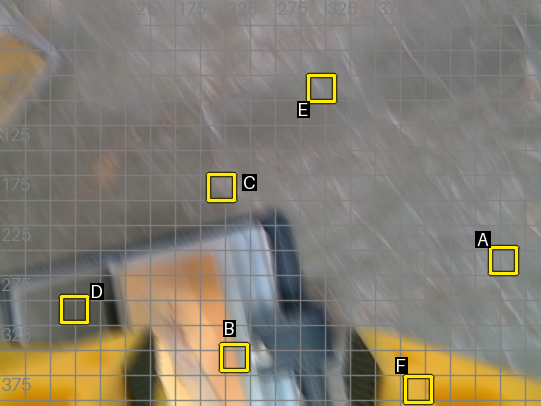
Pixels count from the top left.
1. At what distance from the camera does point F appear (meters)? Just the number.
0.069
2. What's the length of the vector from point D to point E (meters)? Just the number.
0.158
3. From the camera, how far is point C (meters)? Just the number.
0.221
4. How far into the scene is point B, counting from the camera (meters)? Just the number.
0.197
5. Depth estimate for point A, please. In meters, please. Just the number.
0.186
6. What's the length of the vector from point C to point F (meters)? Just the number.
0.161
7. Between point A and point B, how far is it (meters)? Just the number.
0.112
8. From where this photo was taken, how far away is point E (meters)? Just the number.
0.209
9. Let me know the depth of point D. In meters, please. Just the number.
0.232
